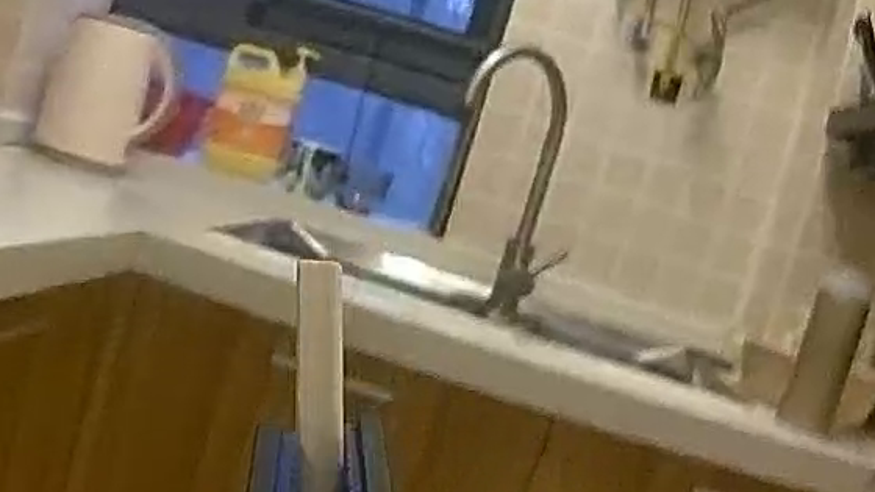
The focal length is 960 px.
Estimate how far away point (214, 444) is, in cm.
108.0
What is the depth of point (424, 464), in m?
1.037
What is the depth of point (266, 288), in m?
1.057
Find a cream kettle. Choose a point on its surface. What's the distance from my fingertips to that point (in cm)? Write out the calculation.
Where the fingertips would meet: at (323, 469), depth ≈ 13.1 cm
Cream kettle: at (111, 66), depth ≈ 144.1 cm
Ahead = object depth - fingertip depth = 144.1 - 13.1 = 131.0 cm
Right of the fingertips ≈ -32.8 cm
Down from the fingertips ≈ -26.9 cm
Distance = √(ahead² + right² + down²) = √(131.0² + (-32.8)² + (-26.9)²) = 137.7 cm
